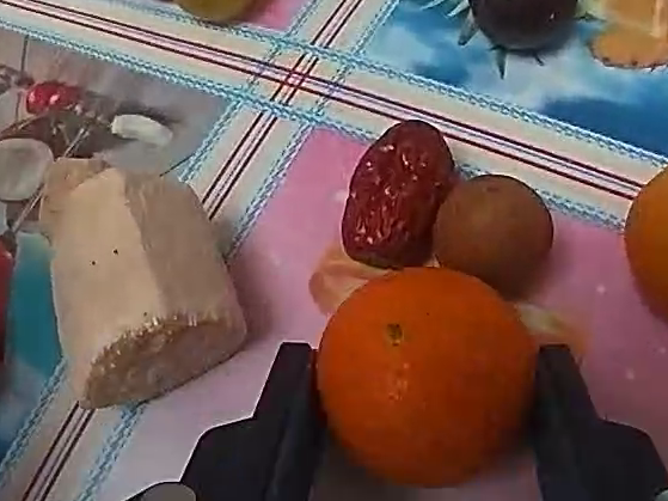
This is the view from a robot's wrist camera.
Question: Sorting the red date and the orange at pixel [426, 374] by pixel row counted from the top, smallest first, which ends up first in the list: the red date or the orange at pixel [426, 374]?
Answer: the red date

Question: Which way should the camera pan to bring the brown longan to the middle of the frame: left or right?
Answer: right

